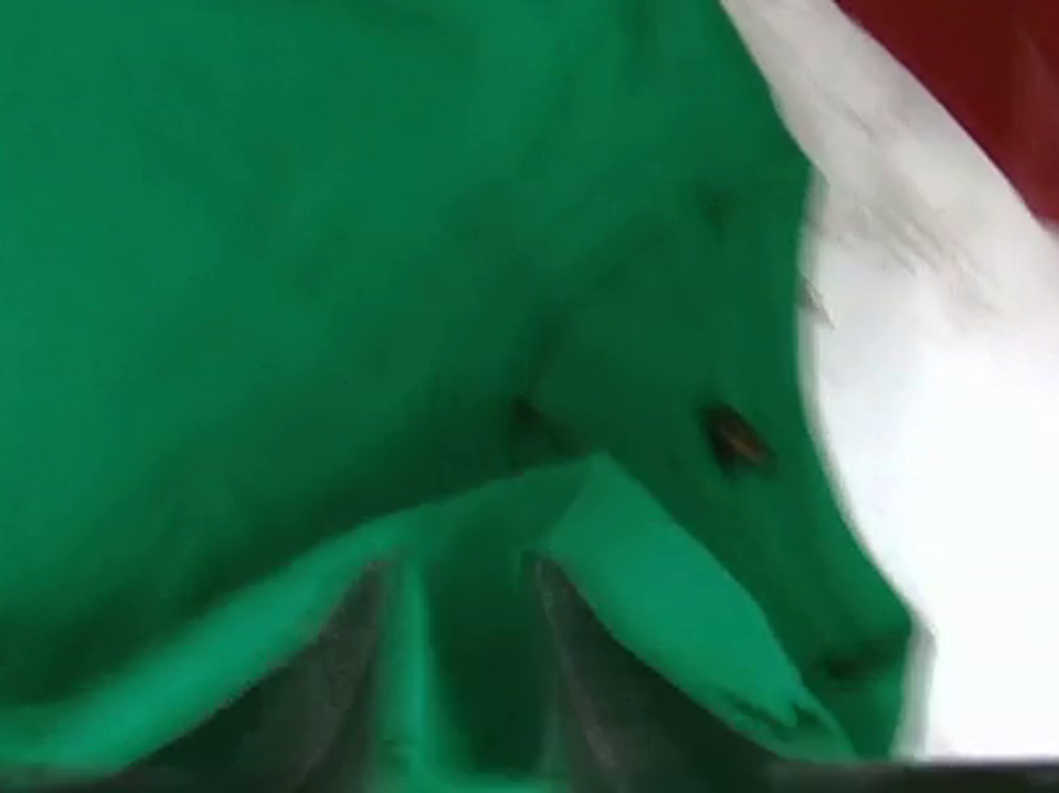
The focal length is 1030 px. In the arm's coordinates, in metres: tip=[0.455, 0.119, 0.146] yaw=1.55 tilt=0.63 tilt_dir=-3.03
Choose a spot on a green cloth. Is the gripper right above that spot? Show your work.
Green cloth: at (193, 212)
Where the gripper would land: (511, 398)
Error right in the picture ≈ -0.081 m
Error up in the picture ≈ 0.048 m
Picture right, in the arm's axes = (cos(yaw), sin(yaw)) = (cos(1.55), sin(1.55)) = (0.021, 1.000)
Picture up, in the arm's axes = (-sin(yaw), cos(yaw)) = (-1.000, 0.021)
Move = error right × picture right + error up × picture up = -0.081 × (0.021, 1.000) + 0.048 × (-1.000, 0.021) = (-0.050, -0.080) m
New position = tip + move = (0.455, 0.119) + (-0.050, -0.080) = (0.405, 0.039) m
Distance to move = √((-0.050)² + (-0.080)²) = 0.094 m
Lined up (within 0.02 m)? 0.094 ≥ 0.02, so no
